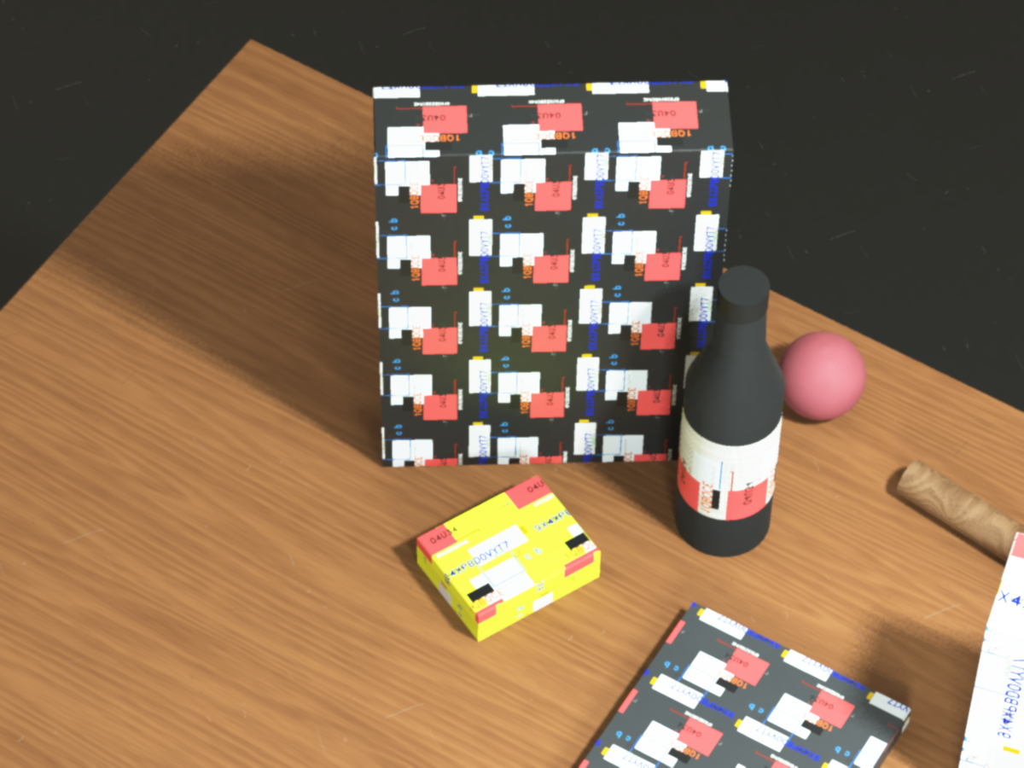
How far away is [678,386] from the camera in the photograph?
2322 mm

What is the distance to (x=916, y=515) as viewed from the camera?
7.741 ft

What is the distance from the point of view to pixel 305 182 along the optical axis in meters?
2.523

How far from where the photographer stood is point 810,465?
2.383 meters

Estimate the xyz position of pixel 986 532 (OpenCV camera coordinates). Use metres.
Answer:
(0.294, 0.092, 2.326)

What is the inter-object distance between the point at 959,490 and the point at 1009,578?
23.4 cm

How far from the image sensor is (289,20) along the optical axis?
353.3cm

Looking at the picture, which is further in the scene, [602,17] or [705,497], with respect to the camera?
[602,17]

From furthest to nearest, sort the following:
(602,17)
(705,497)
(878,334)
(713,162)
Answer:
(602,17) → (878,334) → (705,497) → (713,162)

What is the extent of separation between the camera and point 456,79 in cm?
348.9

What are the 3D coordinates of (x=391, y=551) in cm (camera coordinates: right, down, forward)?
(-7.5, 10.4, 233.9)

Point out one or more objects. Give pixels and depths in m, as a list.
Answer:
- bottle [730, 425]: 2.231 m
- ball [823, 375]: 2.363 m

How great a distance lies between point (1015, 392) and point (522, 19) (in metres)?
0.614

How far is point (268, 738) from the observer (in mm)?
2254

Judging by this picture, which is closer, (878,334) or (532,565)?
(532,565)

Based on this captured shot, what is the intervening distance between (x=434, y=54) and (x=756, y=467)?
4.291ft

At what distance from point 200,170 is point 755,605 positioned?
0.504 m

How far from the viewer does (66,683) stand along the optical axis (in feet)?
7.468
